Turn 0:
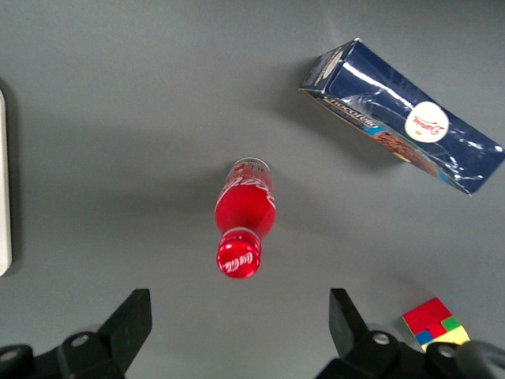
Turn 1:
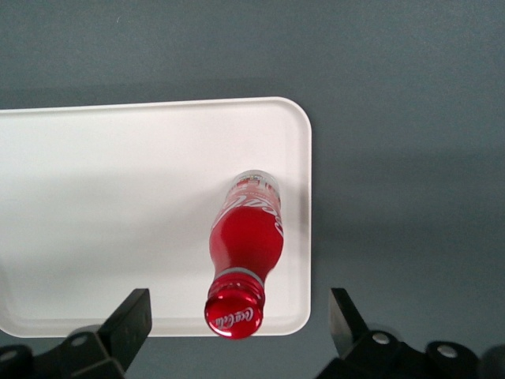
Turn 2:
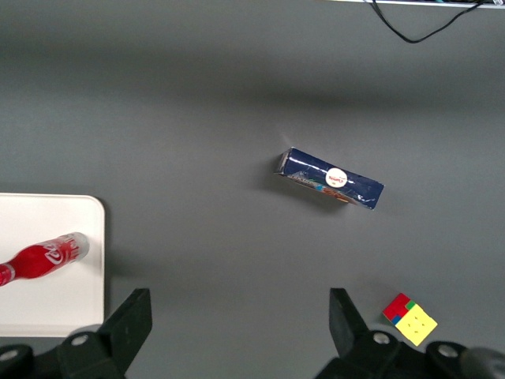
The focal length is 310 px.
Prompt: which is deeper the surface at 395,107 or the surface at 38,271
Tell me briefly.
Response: The surface at 395,107, I'd say.

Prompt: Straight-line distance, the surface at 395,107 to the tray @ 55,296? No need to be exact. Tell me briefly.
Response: Just about 74 cm.

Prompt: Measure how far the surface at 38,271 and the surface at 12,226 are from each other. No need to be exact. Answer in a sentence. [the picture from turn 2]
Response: The distance is about 19 cm.

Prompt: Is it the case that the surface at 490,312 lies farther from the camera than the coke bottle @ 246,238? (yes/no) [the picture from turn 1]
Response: Yes.

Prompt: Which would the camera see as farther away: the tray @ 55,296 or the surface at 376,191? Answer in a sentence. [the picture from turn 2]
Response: The tray @ 55,296 sits farther back.

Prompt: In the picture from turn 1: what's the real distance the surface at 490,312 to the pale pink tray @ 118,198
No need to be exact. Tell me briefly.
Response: Somewhere around 44 cm.

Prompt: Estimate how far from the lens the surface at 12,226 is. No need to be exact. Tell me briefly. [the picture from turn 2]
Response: 56 cm.

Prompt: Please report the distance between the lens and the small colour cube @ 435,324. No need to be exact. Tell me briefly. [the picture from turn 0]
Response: Looks like 39 cm.

